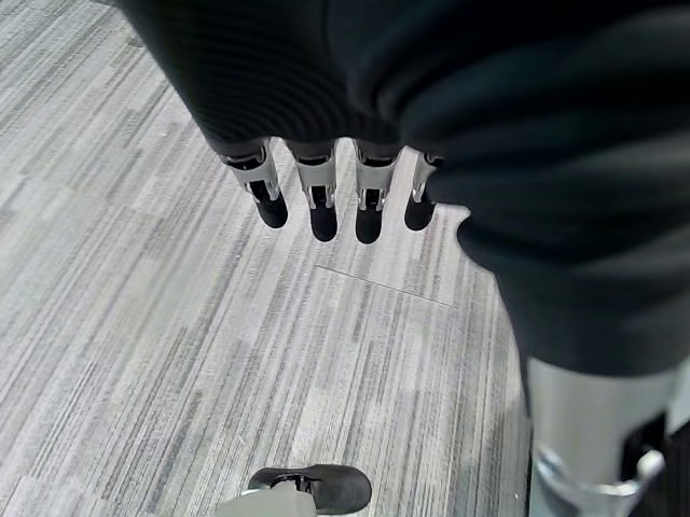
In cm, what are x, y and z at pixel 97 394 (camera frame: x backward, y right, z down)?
(-50.6, -38.3, 17.5)

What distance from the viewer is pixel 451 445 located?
0.56m

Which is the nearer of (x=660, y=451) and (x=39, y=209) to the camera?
(x=660, y=451)

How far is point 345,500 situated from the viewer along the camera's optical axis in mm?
481

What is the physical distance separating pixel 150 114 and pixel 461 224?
0.84 metres

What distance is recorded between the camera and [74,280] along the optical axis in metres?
0.56

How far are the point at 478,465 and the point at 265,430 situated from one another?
0.35 metres

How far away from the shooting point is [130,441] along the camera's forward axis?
493mm

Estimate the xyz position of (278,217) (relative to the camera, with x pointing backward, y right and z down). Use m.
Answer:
(-0.179, -0.039, -0.033)

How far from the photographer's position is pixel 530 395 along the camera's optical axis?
85mm

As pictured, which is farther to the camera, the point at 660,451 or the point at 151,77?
the point at 151,77

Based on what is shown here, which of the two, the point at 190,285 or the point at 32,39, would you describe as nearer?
the point at 190,285

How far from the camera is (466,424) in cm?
57.9

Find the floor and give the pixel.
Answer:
(163,322)

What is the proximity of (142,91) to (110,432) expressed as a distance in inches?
26.73

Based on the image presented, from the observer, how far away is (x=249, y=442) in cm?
51.7

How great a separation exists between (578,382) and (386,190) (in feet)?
0.34

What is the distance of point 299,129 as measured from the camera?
79mm
